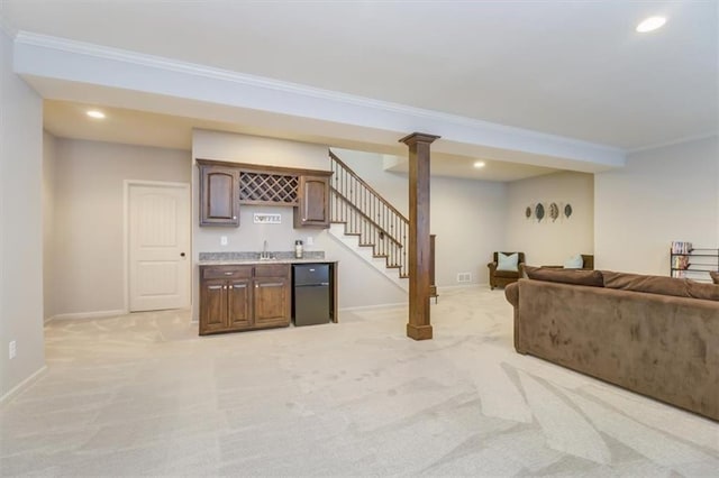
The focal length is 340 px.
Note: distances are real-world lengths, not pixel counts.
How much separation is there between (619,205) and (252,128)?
622cm

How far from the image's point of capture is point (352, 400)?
2.50 meters

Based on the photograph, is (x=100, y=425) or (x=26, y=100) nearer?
(x=100, y=425)

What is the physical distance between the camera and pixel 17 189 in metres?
2.61

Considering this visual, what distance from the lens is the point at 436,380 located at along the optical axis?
9.26ft

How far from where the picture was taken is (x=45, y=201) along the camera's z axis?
4617mm

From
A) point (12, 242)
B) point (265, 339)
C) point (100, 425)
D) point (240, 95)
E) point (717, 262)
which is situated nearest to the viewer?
point (100, 425)

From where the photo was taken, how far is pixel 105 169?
206 inches

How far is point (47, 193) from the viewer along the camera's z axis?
4.70 m

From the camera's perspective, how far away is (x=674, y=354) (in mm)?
2344

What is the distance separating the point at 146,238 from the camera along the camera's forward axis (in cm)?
552

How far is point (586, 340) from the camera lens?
2.88 metres

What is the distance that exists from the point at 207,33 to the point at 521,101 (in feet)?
10.5

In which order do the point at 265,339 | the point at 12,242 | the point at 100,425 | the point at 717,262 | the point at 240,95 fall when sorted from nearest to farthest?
1. the point at 100,425
2. the point at 12,242
3. the point at 240,95
4. the point at 265,339
5. the point at 717,262

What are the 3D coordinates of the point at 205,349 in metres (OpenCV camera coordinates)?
(-1.66, 1.19, 3.66)

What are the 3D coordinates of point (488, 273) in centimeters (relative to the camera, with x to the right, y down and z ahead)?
(328, 87, 866)

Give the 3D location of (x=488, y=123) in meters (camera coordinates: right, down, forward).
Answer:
(1.70, -1.52, 4.49)

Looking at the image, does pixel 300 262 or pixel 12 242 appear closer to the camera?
pixel 12 242

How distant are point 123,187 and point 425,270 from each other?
483 cm

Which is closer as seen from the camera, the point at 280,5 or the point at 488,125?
the point at 280,5

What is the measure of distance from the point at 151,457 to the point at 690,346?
3405 millimetres

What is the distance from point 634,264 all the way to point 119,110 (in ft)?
25.8

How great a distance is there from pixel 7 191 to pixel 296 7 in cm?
248
